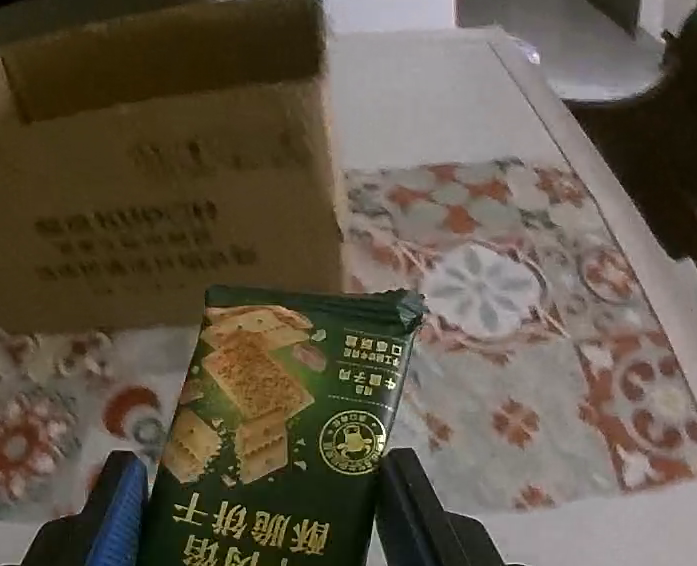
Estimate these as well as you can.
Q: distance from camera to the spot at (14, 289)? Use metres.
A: It's 0.336 metres away.
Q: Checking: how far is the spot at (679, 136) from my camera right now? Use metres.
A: Close to 0.611 metres.
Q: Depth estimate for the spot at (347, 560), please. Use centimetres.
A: The spot at (347, 560) sits about 10.5 centimetres away.
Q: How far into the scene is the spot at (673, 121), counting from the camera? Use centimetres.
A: Its depth is about 60.2 centimetres.
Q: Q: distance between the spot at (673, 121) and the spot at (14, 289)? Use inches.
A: 25.7 inches or so.
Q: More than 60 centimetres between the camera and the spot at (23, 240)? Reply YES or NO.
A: NO
